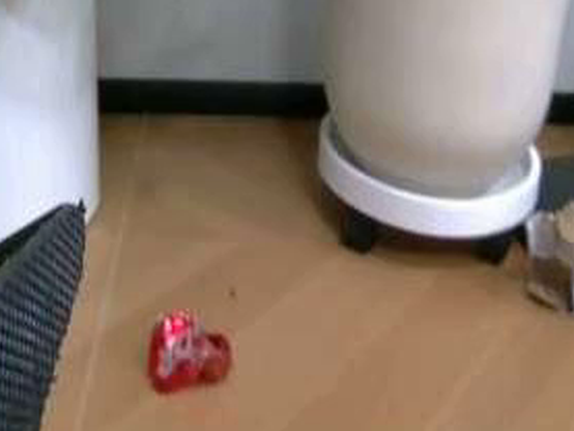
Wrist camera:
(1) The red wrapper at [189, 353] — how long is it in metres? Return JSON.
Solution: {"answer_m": 0.110}
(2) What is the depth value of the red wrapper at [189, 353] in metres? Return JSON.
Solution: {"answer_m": 0.866}
